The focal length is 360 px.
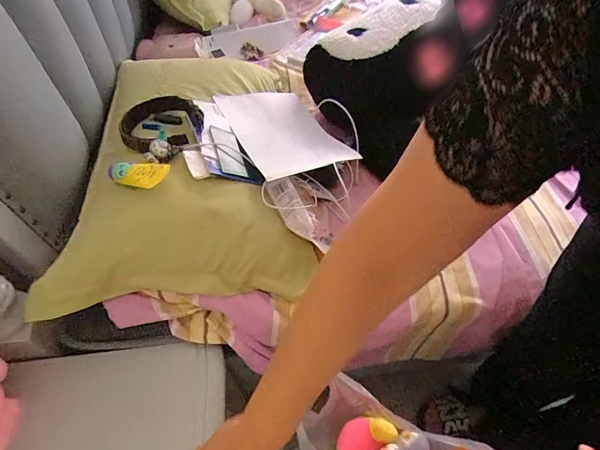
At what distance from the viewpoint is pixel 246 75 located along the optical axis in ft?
3.214

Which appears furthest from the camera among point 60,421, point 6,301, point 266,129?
point 266,129

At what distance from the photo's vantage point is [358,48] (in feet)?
2.607

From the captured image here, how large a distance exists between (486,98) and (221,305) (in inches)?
19.85

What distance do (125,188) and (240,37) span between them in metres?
0.869

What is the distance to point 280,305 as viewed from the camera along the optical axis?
601 millimetres

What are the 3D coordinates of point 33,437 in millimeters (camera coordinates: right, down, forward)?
(-436, 348, 585)

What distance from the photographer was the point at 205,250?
1.885 feet

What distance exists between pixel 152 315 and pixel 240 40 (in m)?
1.008

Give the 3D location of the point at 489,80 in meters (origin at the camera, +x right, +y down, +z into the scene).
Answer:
(0.105, -0.080, 0.198)

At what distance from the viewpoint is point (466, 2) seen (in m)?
0.962

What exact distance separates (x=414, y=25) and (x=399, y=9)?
0.059 metres

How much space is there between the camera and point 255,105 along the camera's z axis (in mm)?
798

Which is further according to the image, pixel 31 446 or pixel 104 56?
pixel 104 56

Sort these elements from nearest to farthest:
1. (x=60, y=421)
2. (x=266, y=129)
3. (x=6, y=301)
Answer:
(x=6, y=301)
(x=60, y=421)
(x=266, y=129)

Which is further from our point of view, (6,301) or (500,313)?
(500,313)

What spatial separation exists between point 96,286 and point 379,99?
689mm

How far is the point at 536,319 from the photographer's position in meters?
0.594

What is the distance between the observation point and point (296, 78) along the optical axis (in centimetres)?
103.1

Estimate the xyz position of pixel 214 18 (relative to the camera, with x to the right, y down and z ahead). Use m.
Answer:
(-0.324, -0.781, 1.352)

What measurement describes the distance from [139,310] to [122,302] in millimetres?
30

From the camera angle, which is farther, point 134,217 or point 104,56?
point 104,56

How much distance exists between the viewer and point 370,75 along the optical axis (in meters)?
0.791
